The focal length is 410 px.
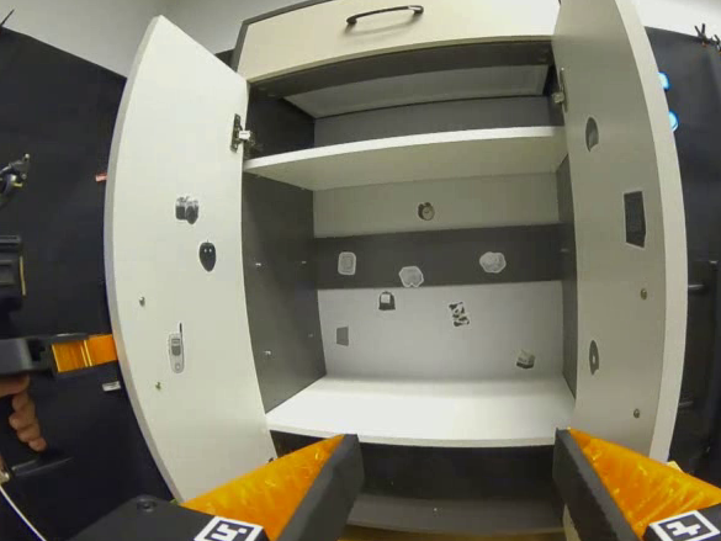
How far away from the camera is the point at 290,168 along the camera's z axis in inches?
22.56

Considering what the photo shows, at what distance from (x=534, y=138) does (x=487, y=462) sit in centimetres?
71.6

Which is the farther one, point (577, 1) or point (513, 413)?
point (513, 413)

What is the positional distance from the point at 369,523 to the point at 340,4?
100.2 cm

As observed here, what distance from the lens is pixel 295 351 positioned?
2.372ft

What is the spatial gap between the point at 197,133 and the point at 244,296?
27.2 cm

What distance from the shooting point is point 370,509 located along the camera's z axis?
2.135 ft

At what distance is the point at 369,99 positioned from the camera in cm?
66.5

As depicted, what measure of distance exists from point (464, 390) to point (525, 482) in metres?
0.271

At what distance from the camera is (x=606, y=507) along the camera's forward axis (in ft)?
0.244

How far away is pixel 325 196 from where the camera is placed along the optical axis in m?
0.804

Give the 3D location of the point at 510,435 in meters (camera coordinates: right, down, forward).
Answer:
(0.201, 0.272, 0.487)

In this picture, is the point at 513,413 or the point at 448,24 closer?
the point at 448,24

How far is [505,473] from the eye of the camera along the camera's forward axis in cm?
67.6

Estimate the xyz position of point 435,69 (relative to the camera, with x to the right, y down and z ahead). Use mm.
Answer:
(96, -342, 513)

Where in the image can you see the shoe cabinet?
(415, 178)

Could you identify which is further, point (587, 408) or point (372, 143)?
point (372, 143)

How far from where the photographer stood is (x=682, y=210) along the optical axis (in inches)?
6.30
